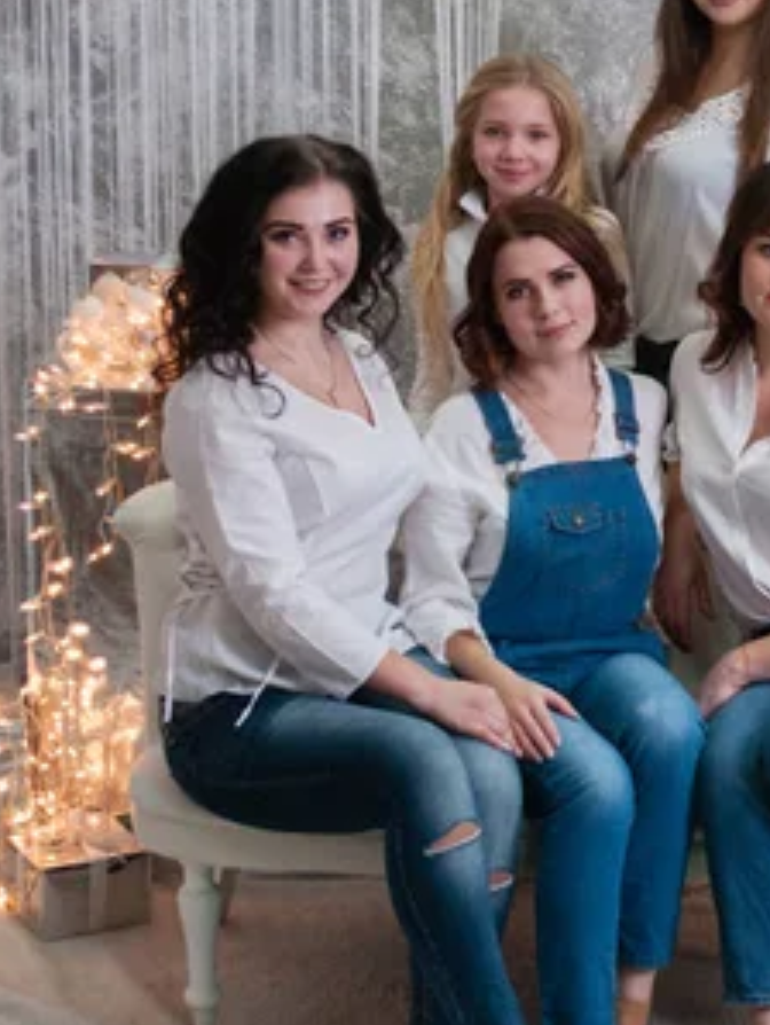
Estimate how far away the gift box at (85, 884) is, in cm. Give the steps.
Edges: (1, 881), (151, 881)
Real size ~ 20.9 cm
Size in the image = 151 - 1 = 150 px
Focal length ~ 2110 px
Depth = focal length * real size / size in the image = 2110 * 20.9 / 150 = 294.0 cm
